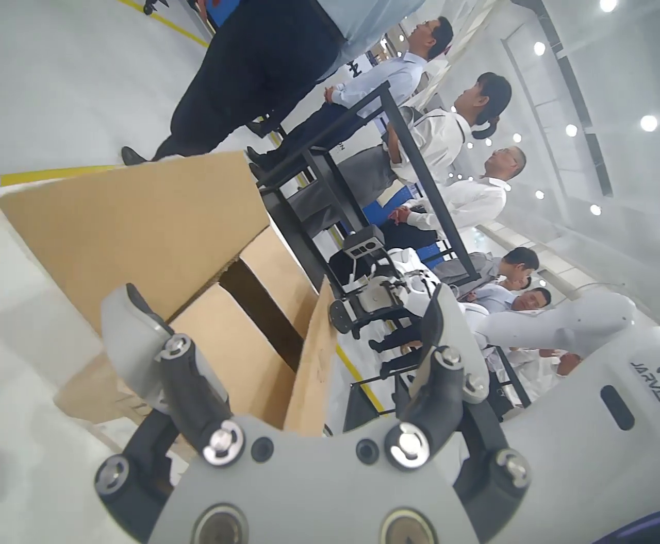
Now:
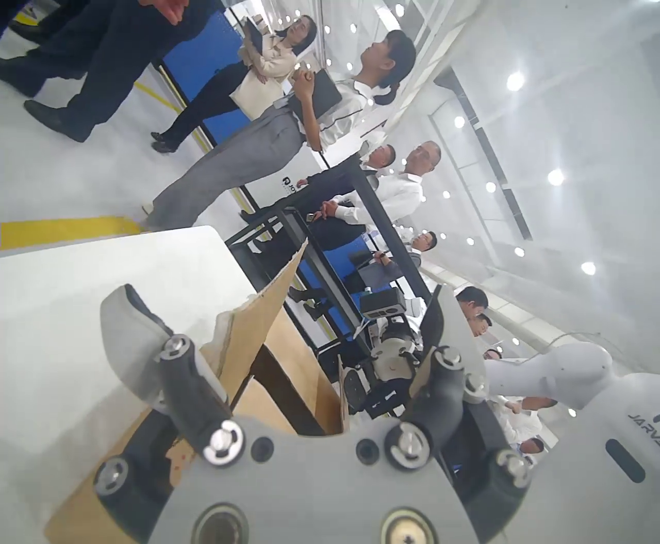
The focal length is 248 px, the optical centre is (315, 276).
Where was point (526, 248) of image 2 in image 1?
[603, 206]
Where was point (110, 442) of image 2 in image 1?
hidden
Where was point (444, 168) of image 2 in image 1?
[518, 105]
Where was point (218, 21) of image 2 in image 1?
out of view
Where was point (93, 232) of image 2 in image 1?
hidden
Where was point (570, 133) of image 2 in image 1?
out of view
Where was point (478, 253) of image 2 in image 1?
[547, 209]
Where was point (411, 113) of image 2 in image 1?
[482, 37]
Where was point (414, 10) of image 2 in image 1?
out of view
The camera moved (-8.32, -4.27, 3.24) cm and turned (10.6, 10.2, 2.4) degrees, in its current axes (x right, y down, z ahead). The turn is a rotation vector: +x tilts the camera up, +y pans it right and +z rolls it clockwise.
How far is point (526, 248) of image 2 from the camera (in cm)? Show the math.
Match in image 1: (603, 206)
Lens distortion: too large to triangulate
Depth ≈ 512.8 cm
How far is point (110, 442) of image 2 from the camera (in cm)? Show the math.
Match in image 1: hidden, so can't triangulate
Depth ≈ 23.6 cm
